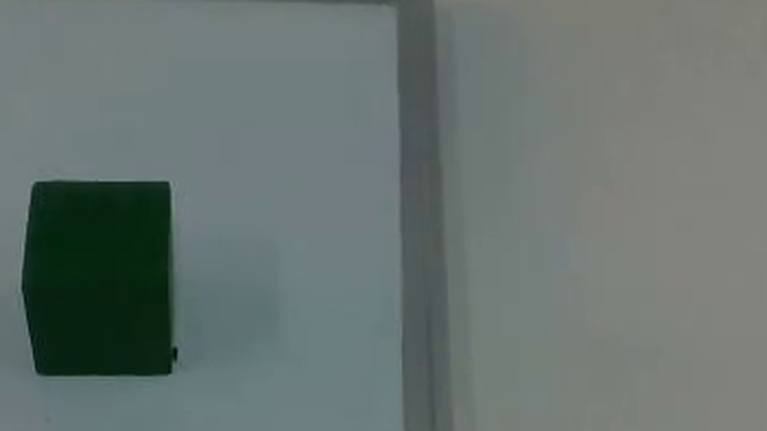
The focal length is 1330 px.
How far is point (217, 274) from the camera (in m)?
0.499
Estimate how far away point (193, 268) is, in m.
0.502
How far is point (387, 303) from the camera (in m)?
0.487
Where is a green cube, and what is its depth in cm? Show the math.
Pixel: (99, 243)
Endpoints: (98, 182), (98, 375)
Span in pixels = 375 - 182 = 193 px
Real span ≈ 6.7 cm
Depth = focal length × real span / span in pixels = 1330 × 6.7 / 193 = 46.2 cm
